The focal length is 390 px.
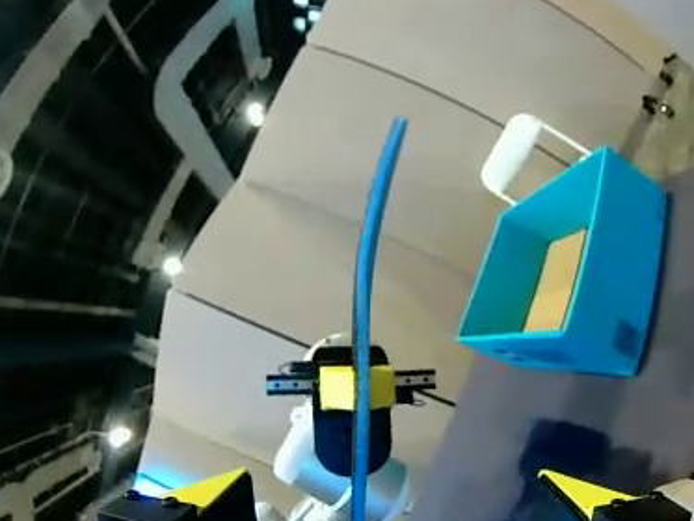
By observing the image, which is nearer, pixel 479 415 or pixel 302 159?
pixel 479 415

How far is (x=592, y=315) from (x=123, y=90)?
5000 millimetres

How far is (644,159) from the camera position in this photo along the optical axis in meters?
1.660

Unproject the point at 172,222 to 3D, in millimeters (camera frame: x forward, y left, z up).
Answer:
(5771, 2758, 692)

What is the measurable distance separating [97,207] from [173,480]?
3916 mm

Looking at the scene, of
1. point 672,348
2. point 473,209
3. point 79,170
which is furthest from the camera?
point 79,170

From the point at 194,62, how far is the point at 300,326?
14.853 feet

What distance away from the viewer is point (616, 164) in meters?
0.454

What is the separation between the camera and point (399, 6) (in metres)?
1.762

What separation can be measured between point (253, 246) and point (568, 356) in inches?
62.71

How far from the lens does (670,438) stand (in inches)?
11.31

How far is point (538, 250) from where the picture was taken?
2.621 ft

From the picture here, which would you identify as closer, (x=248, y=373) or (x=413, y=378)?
(x=413, y=378)

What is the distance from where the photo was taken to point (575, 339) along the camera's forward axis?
1.288ft

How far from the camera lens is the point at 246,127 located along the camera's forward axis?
5.675 m

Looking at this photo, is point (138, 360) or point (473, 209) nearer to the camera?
point (473, 209)

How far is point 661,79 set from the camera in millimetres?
1592

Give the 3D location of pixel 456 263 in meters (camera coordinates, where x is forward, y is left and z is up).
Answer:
(2.013, -0.575, -0.006)

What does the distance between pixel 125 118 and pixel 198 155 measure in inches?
61.53

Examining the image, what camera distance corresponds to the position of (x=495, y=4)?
1.677m

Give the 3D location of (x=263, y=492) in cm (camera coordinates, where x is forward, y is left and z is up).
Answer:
(183.9, 49.7, -123.3)

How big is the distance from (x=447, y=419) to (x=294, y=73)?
75.61 inches

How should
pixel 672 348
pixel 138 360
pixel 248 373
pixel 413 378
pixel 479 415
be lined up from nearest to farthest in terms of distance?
pixel 413 378, pixel 672 348, pixel 479 415, pixel 248 373, pixel 138 360
